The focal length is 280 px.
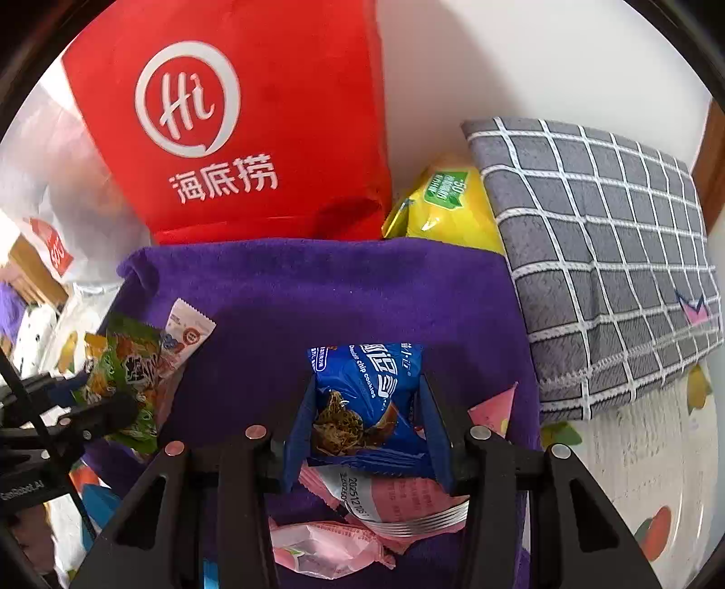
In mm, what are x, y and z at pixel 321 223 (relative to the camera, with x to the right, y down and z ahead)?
(-33, -59, 186)

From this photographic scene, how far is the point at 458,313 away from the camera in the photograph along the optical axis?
0.542ft

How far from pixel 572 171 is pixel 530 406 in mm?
185

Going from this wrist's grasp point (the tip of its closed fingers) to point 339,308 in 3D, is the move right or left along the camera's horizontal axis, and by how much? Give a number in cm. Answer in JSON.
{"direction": "left", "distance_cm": 2.1}

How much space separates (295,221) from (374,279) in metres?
0.070

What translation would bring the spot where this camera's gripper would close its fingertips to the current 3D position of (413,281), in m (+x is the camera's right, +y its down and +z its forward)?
(0.029, -0.054, 0.052)

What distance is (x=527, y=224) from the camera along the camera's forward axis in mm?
151

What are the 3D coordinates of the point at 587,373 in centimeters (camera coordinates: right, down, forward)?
(12.3, 3.7, 11.8)

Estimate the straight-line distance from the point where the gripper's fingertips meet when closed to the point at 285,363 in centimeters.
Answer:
7.1

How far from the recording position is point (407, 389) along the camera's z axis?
10.7 centimetres

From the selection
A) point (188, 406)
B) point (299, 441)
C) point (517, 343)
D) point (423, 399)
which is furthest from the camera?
point (188, 406)

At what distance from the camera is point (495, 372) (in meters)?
0.137

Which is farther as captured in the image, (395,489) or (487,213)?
(487,213)

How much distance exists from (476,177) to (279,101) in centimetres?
15.1

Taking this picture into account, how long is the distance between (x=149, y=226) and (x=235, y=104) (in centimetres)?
16.3

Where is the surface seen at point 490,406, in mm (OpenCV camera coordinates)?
(54, 43, 110)

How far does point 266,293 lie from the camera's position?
0.204 m

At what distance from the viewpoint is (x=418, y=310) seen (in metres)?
0.178

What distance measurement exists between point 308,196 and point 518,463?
0.178 metres

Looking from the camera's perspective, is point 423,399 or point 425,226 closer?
point 423,399

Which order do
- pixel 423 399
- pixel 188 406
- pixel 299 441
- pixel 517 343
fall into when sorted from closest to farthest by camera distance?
pixel 299 441 < pixel 423 399 < pixel 517 343 < pixel 188 406

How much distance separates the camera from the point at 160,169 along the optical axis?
14.4 centimetres

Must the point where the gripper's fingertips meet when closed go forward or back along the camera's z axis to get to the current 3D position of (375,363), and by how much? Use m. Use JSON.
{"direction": "back", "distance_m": 0.019}

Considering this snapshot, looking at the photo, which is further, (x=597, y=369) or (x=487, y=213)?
(x=487, y=213)

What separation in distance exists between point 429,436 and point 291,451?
0.047 m

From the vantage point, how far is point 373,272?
0.187 metres

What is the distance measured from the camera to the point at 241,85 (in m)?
0.101
